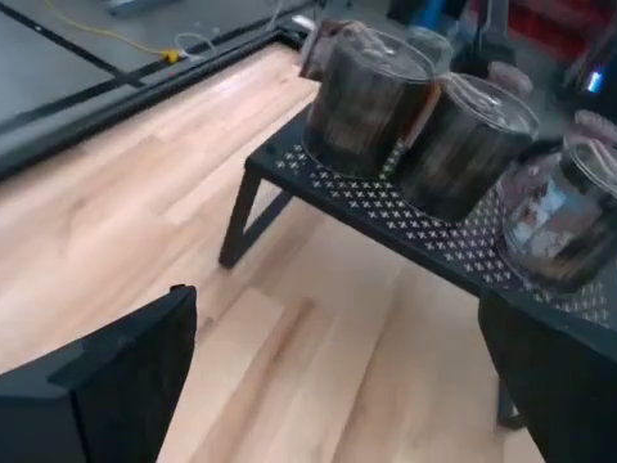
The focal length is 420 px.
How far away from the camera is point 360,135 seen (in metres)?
0.313

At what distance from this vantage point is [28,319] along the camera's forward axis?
1.061 ft

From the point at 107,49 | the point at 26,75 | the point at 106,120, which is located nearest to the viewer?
the point at 106,120

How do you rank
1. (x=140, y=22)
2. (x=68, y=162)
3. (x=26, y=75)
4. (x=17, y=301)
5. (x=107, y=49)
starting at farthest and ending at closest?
(x=140, y=22) > (x=107, y=49) > (x=26, y=75) > (x=68, y=162) > (x=17, y=301)

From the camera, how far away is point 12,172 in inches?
15.93

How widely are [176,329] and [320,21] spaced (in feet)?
0.989

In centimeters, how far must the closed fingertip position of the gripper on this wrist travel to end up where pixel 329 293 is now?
32.3

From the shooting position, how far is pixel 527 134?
28.4 cm

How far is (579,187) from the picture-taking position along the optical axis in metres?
0.271

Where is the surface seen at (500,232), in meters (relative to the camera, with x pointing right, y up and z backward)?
(0.157, -0.001, -0.340)

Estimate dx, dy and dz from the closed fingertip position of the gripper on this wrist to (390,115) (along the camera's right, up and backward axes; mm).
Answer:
(49, 104, -190)

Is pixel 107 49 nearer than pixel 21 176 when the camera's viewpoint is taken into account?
No

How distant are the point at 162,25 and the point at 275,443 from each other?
3.004 metres

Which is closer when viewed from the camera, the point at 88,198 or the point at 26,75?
the point at 88,198

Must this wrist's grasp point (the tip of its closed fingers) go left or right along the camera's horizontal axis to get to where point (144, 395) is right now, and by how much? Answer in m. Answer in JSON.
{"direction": "left", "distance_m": 0.040}

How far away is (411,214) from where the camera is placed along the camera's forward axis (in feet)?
1.100

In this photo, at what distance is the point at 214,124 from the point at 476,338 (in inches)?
16.65

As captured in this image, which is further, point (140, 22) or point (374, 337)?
point (140, 22)

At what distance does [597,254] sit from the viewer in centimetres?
28.0

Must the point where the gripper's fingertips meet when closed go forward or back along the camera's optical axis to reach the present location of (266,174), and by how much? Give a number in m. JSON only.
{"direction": "forward", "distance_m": 0.209}

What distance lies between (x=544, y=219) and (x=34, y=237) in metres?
0.424

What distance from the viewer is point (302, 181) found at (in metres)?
0.320

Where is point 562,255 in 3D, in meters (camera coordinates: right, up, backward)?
(0.178, -0.017, -0.291)

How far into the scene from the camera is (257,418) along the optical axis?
0.324 m

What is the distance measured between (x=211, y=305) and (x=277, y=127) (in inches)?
12.55

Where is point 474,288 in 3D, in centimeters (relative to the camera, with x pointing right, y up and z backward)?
(12.3, -4.2, -30.7)

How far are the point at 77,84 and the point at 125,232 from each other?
6.642 ft
